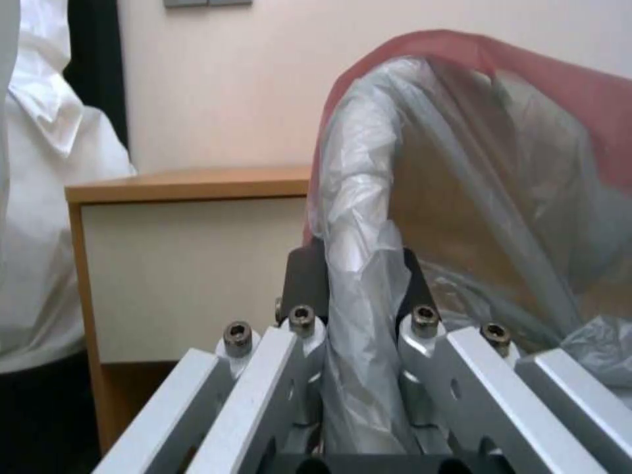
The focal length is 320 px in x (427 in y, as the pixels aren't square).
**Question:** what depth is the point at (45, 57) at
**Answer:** Close to 0.462m.

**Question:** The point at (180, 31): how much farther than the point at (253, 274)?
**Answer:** by 0.261m

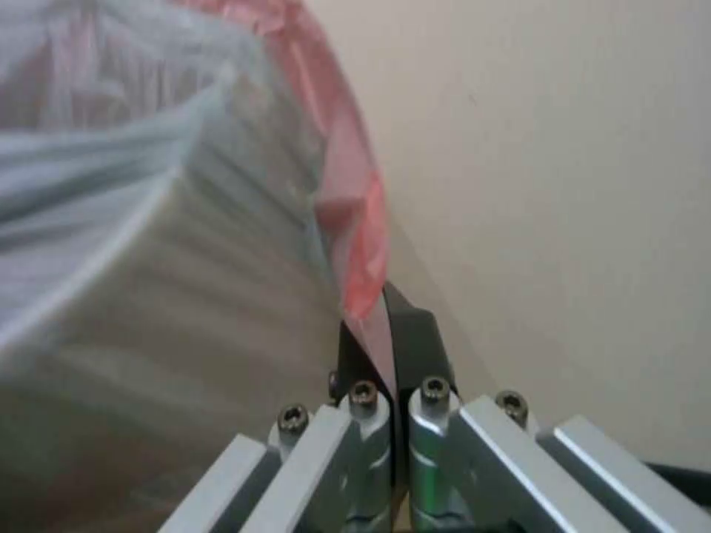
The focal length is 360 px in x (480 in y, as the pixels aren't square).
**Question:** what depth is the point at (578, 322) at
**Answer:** Close to 0.611m.

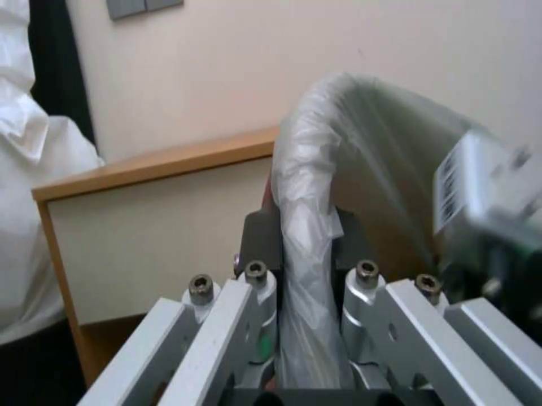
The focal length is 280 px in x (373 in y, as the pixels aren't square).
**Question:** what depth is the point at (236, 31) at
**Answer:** Close to 0.636m.

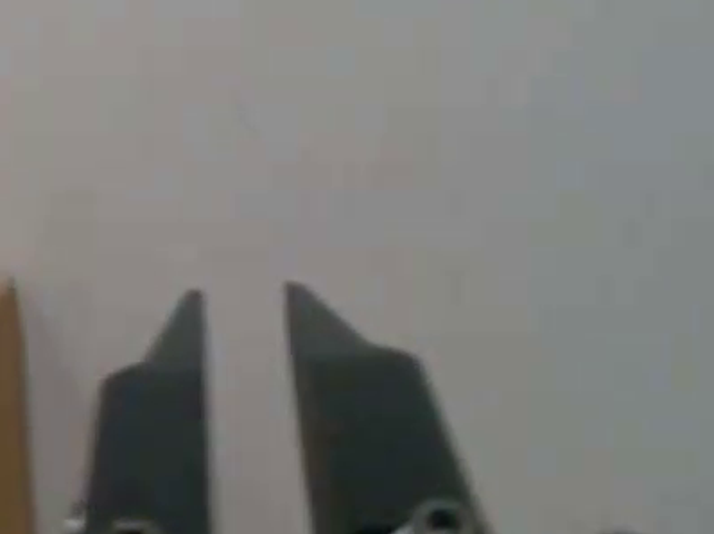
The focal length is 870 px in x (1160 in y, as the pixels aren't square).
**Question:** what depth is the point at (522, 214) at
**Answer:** Close to 0.636m.

